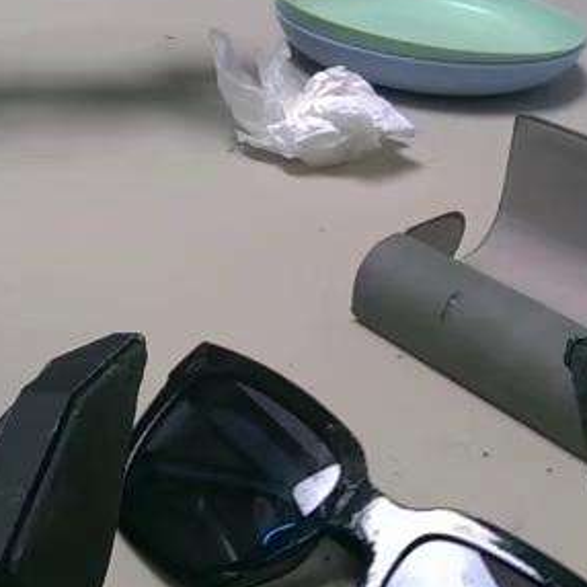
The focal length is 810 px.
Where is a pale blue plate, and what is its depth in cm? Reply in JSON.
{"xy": [403, 72], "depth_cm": 42.1}
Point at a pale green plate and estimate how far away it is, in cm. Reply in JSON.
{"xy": [380, 9], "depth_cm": 53.3}
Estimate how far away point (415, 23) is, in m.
0.524
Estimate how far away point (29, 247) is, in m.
0.280
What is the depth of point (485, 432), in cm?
22.3
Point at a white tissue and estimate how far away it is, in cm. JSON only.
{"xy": [327, 118], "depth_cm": 34.6}
